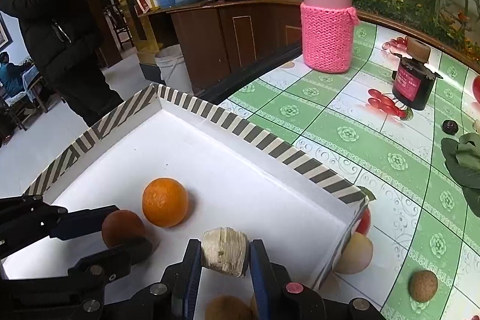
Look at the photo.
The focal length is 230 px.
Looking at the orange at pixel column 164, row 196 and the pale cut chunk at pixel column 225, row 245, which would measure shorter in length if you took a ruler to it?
the pale cut chunk

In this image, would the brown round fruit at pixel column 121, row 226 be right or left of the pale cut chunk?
left

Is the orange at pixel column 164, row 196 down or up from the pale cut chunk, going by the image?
up

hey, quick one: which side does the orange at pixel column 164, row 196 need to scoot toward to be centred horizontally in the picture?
right

